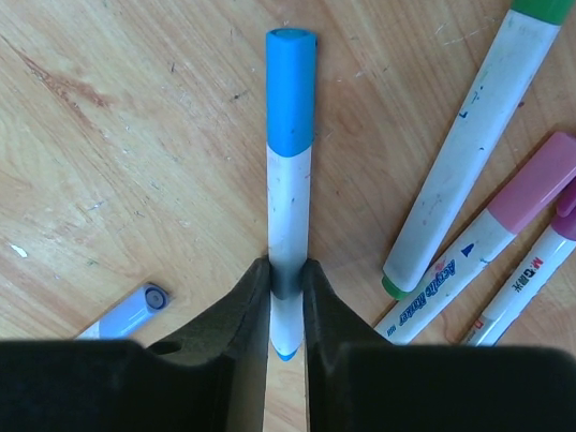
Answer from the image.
What distance separates the blue-capped marker @ x=288, y=208 from the surface at x=289, y=133?
(a) 2.5 cm (b) 1.4 cm (c) 0.8 cm
a
Need depth of the blue-capped marker @ x=288, y=208 from the camera.
(a) 26.2 cm (b) 12.3 cm
b
The surface at x=523, y=263 is how far from the camera?
(a) 8.3 cm (b) 5.0 cm (c) 3.0 cm (d) 13.7 cm
d
depth from camera for the surface at x=289, y=133
(a) 10.8 cm (b) 33.0 cm (c) 18.9 cm
a
Give me the depth of the surface at x=94, y=175.
(a) 6.6 cm (b) 13.3 cm
b
please estimate depth for the surface at x=562, y=410
(a) 3.0 cm (b) 4.6 cm
a
please estimate depth for the surface at x=503, y=237
(a) 6.9 cm (b) 12.5 cm
b
